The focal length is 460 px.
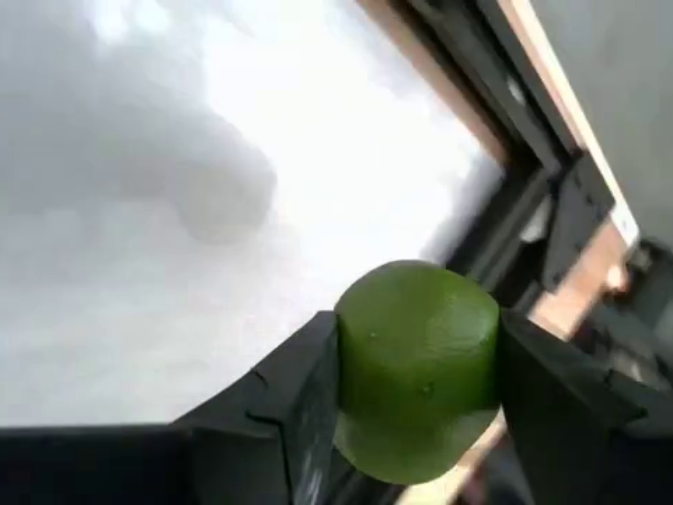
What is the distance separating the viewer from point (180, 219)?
0.447 feet

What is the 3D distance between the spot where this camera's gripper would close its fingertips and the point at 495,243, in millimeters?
111

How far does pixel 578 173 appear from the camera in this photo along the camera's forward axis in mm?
195

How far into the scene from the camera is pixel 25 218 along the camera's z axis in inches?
4.58

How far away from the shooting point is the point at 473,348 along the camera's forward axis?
0.088 metres

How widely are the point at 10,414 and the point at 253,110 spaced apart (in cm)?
11.3

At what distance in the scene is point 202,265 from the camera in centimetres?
14.7

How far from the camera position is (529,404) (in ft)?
0.269

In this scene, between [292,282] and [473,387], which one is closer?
[473,387]

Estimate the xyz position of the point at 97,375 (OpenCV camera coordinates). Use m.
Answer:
(-0.074, 0.038, 0.147)

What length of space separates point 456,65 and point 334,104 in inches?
1.96

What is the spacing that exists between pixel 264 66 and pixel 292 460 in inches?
4.01

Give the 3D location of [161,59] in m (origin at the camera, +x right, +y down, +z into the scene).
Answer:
(-0.042, -0.047, 0.114)

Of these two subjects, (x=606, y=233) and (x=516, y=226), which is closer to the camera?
(x=516, y=226)

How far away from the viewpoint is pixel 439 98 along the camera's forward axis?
6.39 inches

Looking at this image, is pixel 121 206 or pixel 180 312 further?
pixel 180 312

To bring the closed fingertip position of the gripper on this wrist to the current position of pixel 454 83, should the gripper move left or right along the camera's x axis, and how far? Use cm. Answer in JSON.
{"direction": "right", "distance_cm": 2.5}

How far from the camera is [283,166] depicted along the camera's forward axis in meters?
0.145

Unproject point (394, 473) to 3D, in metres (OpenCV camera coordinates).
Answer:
(0.012, 0.046, 0.095)

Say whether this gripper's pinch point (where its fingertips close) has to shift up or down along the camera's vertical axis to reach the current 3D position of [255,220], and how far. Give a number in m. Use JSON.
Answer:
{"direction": "up", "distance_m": 0.029}

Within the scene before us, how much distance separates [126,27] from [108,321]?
3.21 inches

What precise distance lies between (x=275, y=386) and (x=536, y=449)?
0.159 ft

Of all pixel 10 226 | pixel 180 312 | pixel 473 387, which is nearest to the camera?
pixel 473 387

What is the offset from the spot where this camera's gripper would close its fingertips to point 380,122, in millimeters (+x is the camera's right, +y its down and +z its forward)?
(-3, -63, 47)

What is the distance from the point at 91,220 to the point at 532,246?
18.4 cm

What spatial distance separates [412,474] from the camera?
9.4 centimetres

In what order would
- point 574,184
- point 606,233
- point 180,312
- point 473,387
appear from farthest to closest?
1. point 606,233
2. point 574,184
3. point 180,312
4. point 473,387
